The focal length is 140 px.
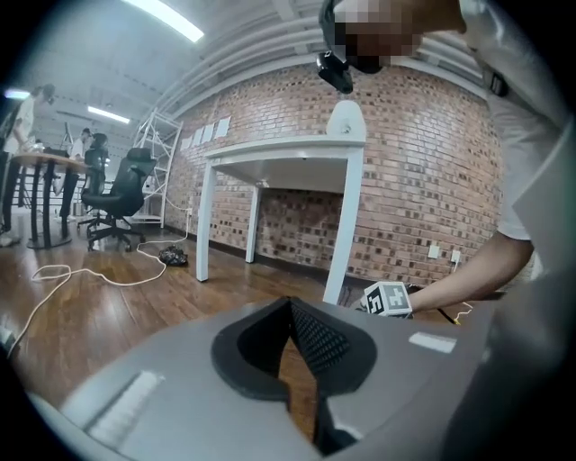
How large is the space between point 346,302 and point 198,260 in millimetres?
942

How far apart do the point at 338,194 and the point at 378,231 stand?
0.41m

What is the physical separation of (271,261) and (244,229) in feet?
1.36

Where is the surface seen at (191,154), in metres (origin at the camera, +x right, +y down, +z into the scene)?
(-1.431, -1.126, 1.633)

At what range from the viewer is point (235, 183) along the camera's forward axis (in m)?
1.32

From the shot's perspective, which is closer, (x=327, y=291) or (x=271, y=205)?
(x=327, y=291)

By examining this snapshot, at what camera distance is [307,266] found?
3.515 ft

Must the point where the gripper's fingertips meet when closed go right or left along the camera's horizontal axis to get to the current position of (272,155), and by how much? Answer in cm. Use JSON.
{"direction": "left", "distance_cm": 6.7}

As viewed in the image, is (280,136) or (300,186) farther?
(280,136)

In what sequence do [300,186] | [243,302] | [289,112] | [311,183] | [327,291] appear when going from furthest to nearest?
[289,112] → [300,186] → [311,183] → [243,302] → [327,291]

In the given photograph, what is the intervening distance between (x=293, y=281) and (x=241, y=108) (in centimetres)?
201.4

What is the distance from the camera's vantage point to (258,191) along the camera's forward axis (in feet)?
3.75

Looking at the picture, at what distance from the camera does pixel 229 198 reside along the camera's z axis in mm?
1345

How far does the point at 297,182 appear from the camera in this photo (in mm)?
859

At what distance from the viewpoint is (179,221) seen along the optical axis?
5.612 ft

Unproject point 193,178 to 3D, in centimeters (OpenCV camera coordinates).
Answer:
(-129.4, -70.1, 159.4)

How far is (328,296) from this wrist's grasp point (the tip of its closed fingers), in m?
0.41

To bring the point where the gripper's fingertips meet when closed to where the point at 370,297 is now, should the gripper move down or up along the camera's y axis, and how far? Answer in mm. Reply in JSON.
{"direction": "down", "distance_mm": 88}

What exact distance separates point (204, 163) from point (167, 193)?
1111 millimetres

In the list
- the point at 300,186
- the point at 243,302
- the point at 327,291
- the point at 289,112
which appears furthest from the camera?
the point at 289,112

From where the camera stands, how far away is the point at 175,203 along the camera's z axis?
1765 mm

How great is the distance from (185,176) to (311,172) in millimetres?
1998

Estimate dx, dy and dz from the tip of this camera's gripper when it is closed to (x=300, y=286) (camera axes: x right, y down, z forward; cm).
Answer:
(8.7, 34.8, 78.5)

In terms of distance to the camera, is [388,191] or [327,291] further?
[388,191]

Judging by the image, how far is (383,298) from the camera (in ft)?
0.65

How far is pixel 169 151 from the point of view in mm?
1789

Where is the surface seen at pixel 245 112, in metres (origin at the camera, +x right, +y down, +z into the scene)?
(-0.492, -1.402, 1.280)
